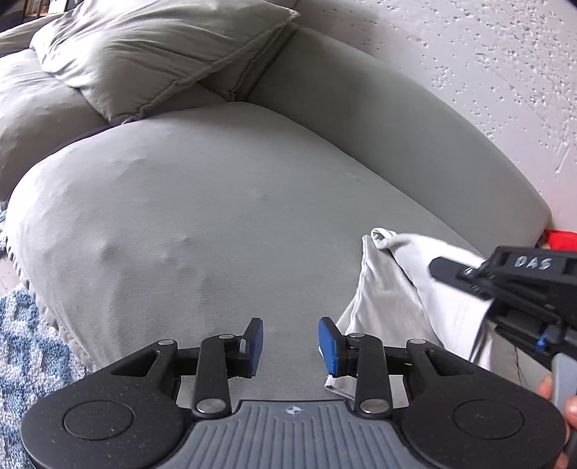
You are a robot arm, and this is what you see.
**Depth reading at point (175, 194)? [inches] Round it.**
12

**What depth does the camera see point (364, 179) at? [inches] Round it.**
21

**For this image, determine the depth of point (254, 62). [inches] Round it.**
24

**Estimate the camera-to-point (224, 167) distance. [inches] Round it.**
15

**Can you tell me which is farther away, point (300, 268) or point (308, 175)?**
point (308, 175)

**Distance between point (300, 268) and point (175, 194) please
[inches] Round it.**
6

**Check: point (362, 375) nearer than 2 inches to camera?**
no

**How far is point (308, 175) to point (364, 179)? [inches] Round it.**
6

